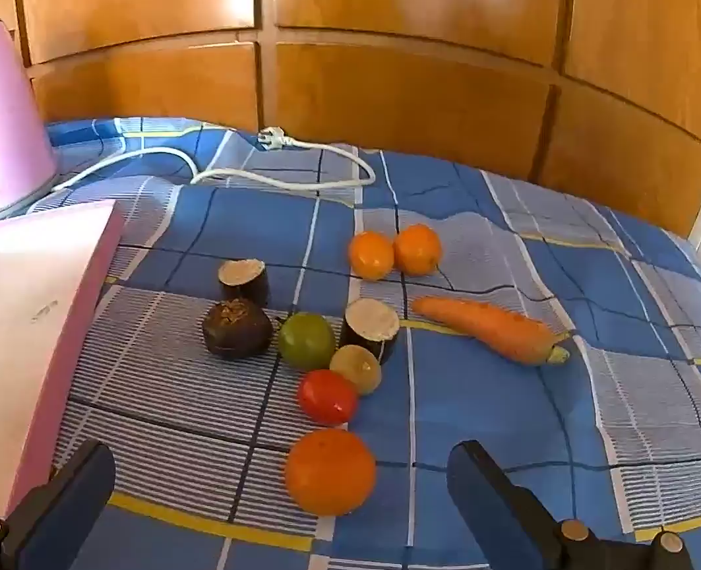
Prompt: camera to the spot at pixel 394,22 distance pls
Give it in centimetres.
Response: 43 cm

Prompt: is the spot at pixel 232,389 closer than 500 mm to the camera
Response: Yes

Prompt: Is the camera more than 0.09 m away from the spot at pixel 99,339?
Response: Yes

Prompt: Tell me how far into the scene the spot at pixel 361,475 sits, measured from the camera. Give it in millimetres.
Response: 152 mm

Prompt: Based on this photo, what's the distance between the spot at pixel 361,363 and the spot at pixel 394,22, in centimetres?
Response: 43 cm

